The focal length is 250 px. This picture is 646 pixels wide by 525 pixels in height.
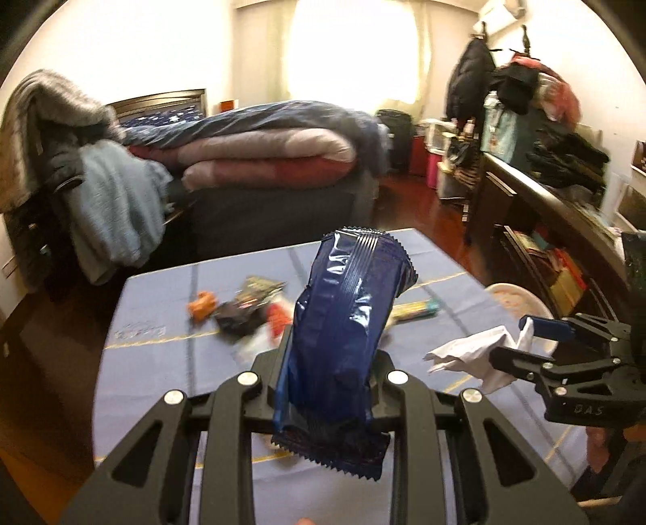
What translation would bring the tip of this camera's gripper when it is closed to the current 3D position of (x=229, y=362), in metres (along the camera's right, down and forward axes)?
(-0.101, 0.067, 0.110)

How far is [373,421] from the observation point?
0.064 meters

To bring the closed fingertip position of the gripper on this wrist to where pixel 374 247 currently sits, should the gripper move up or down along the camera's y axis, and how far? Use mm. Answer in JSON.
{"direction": "up", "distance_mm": 43}

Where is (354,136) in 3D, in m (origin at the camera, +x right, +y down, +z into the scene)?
(0.078, -0.335, 0.566)

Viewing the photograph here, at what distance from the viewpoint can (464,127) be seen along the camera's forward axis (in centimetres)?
146.8

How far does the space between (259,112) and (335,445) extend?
0.758 metres

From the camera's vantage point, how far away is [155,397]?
19.0 cm

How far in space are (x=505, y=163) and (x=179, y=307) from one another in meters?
1.370

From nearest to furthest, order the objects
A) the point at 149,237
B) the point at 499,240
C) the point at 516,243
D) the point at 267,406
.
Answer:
the point at 267,406 < the point at 149,237 < the point at 516,243 < the point at 499,240

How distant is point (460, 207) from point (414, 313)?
2129mm

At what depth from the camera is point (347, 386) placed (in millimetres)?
77

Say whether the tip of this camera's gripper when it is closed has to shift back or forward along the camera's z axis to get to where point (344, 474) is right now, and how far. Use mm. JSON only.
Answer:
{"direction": "forward", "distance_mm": 22}

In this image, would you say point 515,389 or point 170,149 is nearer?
point 515,389

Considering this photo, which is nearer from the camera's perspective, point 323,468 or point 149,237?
point 323,468

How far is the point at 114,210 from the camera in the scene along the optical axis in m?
0.417

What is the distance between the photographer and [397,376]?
7.6 centimetres

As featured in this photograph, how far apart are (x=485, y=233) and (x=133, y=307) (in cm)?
148.5

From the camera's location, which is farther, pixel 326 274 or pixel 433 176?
pixel 433 176

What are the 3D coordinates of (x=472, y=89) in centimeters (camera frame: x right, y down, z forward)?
(93.3, -112.5, 104.2)

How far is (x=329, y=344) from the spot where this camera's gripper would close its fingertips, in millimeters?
50

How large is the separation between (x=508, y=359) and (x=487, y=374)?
0.085 ft

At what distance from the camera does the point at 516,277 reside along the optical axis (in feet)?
2.572

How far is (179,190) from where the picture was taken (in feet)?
2.313

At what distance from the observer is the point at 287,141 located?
581 mm

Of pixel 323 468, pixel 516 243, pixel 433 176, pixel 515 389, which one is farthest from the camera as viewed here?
pixel 433 176

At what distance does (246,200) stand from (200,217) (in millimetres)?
201

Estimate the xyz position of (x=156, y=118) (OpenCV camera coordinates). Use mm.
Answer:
(-1392, -1246, 1428)
